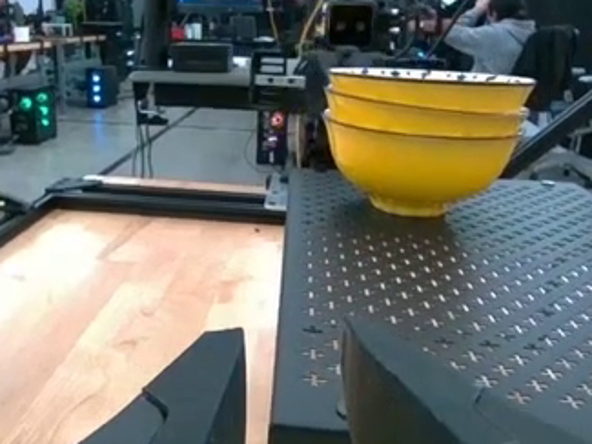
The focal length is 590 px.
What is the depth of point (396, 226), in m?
0.35
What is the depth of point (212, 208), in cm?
80.4
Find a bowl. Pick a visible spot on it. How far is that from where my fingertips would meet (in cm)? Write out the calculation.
Where the fingertips would meet: at (287, 336), depth ≈ 11.0 cm
Bowl: at (439, 90), depth ≈ 30.8 cm
Forward = object depth - fingertip depth = 30.8 - 11.0 = 19.8 cm
Right of the fingertips ≈ 9.8 cm
Down from the fingertips ≈ -9.4 cm
Total distance = sqrt(forward^2 + right^2 + down^2) = sqrt(19.8^2 + 9.8^2 + (-9.4)^2) = 24.0 cm
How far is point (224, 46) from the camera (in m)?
1.18
